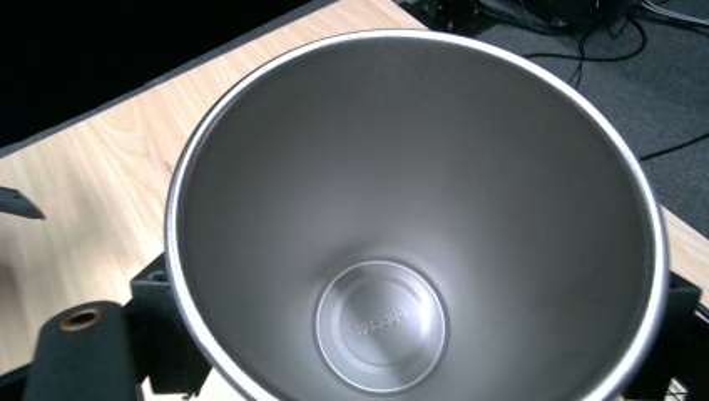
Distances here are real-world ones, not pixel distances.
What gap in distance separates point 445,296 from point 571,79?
1.446m

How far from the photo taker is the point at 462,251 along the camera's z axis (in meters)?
0.109

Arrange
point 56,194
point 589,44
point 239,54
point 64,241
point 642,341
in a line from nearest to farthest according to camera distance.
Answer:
point 642,341, point 64,241, point 56,194, point 239,54, point 589,44

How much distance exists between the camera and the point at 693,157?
3.610 feet

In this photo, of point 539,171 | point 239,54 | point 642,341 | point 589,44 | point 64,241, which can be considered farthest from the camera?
point 589,44

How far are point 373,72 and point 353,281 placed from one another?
72mm

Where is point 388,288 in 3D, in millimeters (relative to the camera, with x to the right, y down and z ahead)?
(12, 30, 125)

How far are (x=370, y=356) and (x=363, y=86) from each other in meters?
0.079

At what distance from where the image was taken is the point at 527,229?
0.090m

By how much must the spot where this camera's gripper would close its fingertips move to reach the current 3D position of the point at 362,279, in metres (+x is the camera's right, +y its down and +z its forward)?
(-0.006, 0.021, 0.015)

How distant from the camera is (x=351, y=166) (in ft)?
0.333

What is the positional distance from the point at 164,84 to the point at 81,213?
168mm

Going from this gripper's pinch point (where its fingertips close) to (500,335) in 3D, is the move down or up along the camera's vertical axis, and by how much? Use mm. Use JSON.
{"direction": "down", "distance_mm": 28}

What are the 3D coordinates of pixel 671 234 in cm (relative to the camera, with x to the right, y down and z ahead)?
(26.7, 2.9, 30.3)

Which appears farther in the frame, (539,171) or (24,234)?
(24,234)

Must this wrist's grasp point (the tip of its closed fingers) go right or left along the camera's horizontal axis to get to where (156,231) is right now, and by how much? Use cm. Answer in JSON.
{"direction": "left", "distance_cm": 18.6}

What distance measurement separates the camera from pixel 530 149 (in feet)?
0.274

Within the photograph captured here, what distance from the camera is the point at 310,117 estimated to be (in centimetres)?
8.9

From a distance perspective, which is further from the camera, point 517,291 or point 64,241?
point 64,241

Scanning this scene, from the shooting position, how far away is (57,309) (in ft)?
0.959

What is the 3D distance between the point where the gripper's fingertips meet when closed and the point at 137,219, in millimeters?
300

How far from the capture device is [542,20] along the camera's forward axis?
138.8cm

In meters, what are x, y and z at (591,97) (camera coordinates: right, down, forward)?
(0.809, -0.351, 1.232)

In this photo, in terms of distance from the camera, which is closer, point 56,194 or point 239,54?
point 56,194

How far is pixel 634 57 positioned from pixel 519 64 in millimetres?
1660

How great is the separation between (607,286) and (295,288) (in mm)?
76

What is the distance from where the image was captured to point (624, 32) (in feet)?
4.535
